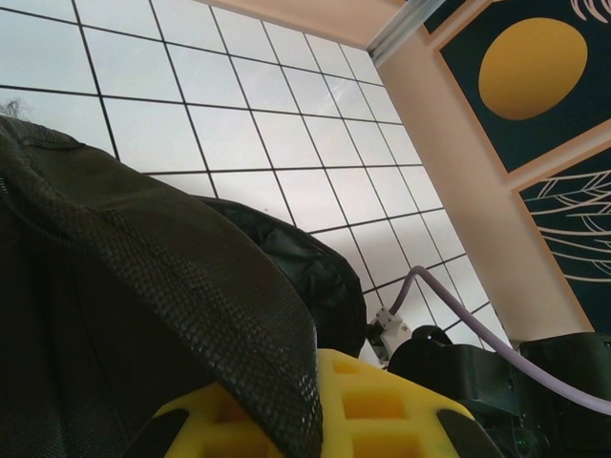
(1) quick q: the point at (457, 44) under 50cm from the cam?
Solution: No
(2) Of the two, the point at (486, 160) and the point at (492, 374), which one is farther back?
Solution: The point at (486, 160)
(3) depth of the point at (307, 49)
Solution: 70.8cm
